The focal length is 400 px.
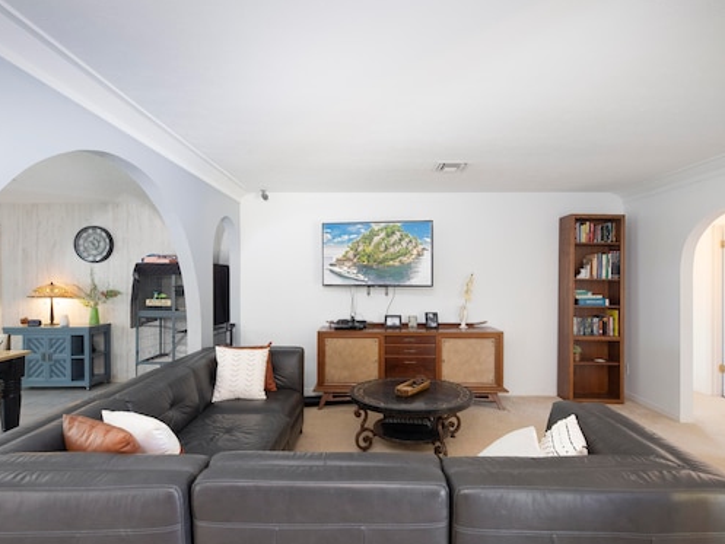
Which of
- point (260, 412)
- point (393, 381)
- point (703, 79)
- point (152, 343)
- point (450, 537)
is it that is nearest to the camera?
point (450, 537)

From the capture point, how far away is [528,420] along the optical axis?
12.8ft

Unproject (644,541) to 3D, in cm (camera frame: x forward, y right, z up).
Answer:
(116, 82, -79)

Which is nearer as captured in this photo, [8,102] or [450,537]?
[450,537]

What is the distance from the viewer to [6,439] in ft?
5.15

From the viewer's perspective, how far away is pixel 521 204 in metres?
4.76

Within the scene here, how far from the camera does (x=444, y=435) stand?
3290 millimetres

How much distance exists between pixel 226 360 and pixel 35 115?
6.35 ft

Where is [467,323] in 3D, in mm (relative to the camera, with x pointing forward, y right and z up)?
(4714, 1228, -602)

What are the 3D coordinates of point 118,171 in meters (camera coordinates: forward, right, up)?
(4.00, -2.38, 0.98)

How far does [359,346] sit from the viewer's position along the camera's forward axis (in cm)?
426

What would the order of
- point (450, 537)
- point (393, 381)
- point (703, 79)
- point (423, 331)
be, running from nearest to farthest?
point (450, 537)
point (703, 79)
point (393, 381)
point (423, 331)

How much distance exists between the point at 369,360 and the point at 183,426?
211 cm

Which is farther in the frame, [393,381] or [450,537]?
[393,381]

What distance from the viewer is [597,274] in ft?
14.7

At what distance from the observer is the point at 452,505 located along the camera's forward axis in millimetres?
1207

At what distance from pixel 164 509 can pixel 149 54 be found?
6.03 ft

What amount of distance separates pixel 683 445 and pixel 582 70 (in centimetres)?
326

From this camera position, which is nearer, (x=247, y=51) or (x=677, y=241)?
(x=247, y=51)

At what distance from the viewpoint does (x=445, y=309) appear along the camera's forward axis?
4765 mm

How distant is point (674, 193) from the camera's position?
13.2 ft

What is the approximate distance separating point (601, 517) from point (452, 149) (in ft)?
8.65

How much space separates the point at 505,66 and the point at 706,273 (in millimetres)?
4668
